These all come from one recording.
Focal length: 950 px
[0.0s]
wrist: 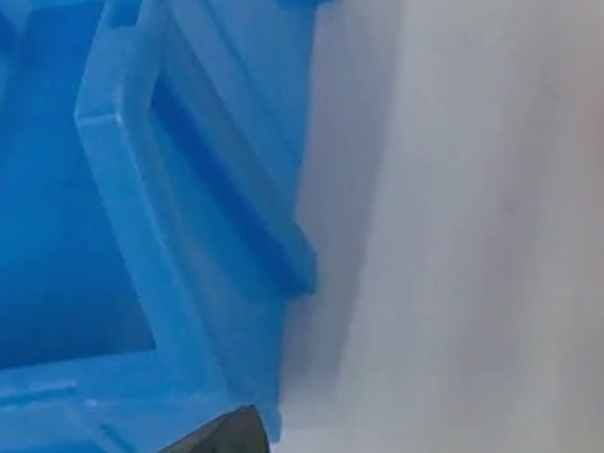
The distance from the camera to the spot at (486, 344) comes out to 0.257 metres.
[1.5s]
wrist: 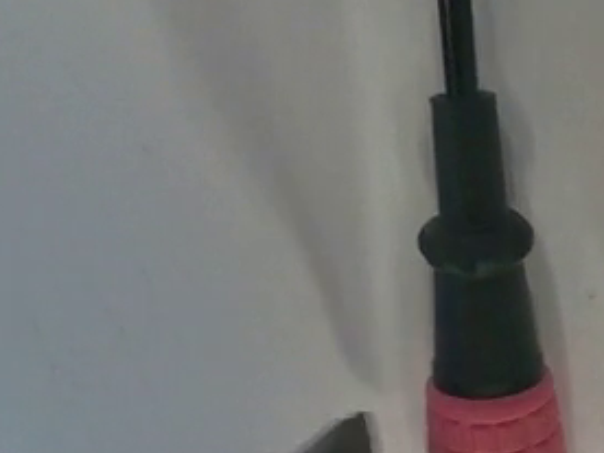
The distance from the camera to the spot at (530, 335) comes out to 0.133 metres.
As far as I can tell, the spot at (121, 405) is 0.174 metres from the camera.
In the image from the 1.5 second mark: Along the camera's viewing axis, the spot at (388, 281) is 0.149 metres out.
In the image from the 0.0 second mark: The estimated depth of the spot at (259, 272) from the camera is 0.272 metres.
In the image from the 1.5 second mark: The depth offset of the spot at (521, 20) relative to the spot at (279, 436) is -0.041 metres.
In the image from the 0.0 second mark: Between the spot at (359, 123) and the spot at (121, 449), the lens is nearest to the spot at (121, 449).
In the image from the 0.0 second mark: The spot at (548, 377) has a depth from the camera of 0.244 metres.
